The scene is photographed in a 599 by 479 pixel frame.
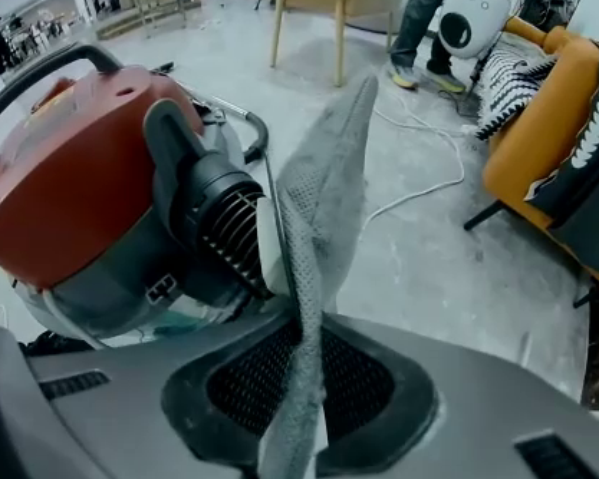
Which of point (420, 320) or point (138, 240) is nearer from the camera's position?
point (138, 240)

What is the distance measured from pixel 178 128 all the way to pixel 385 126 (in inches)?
33.71

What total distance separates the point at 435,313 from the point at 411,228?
0.228 m

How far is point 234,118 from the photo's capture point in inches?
29.28

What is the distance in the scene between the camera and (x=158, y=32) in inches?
62.87

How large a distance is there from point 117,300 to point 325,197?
0.166 metres

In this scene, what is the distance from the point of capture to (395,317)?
18.22 inches

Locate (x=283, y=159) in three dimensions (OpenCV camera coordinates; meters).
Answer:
(-0.051, -0.252, 0.656)

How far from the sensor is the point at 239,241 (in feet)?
0.369

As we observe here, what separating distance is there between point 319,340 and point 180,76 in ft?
4.825

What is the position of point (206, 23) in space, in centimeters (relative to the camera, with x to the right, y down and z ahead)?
(-106.2, -235.2, 160.6)

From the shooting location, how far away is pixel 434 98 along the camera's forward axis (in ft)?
2.938

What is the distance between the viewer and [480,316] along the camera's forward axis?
1.491 ft

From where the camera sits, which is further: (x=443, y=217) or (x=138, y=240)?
(x=443, y=217)

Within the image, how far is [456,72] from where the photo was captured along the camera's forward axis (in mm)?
1044

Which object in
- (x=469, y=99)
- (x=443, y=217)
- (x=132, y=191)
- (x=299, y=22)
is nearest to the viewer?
(x=132, y=191)

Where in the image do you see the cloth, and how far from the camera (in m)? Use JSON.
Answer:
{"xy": [323, 200], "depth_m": 0.109}

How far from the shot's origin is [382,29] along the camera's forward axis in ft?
4.724
